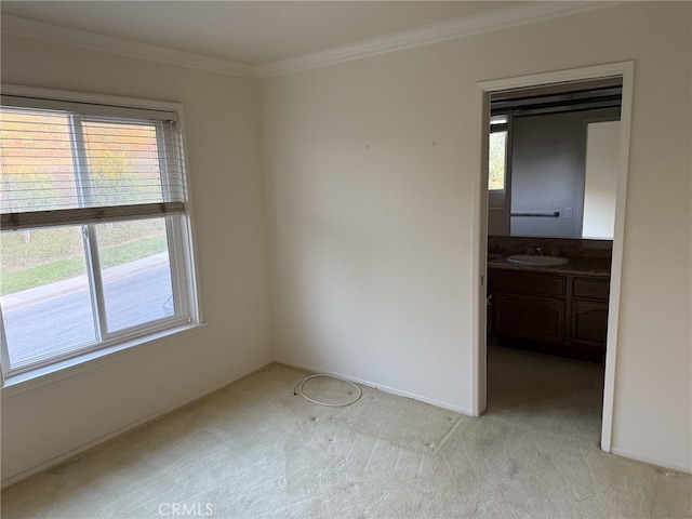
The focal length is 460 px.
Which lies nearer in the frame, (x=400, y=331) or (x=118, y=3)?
(x=118, y=3)

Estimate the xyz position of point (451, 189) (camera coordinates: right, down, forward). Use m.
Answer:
(0.66, -0.44, 2.86)

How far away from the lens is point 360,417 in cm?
306

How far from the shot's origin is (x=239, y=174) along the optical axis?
3.56m

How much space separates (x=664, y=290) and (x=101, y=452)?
3.26 metres

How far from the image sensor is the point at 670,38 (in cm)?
214

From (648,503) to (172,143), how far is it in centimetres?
340

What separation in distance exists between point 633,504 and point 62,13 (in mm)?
3667

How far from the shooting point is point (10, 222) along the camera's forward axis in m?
2.40

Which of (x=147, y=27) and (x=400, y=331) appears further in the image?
(x=400, y=331)

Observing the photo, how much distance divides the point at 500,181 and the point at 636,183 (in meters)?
2.13

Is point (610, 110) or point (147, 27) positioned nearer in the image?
point (147, 27)

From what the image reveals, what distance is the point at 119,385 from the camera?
2.93 m

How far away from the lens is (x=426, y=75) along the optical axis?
2.84 metres

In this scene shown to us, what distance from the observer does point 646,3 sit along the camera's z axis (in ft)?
7.10

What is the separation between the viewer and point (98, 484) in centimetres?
245

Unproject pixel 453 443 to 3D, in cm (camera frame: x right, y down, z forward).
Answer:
(64, 109, 272)

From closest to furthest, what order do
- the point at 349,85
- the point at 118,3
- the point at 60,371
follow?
the point at 118,3 → the point at 60,371 → the point at 349,85

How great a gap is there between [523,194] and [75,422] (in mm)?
3976

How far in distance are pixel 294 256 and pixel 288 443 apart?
1.48 metres

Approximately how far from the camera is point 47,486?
2.45 metres

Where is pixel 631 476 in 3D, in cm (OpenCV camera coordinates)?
(148, 112, 238)

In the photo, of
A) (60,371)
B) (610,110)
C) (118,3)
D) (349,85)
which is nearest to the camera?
(118,3)
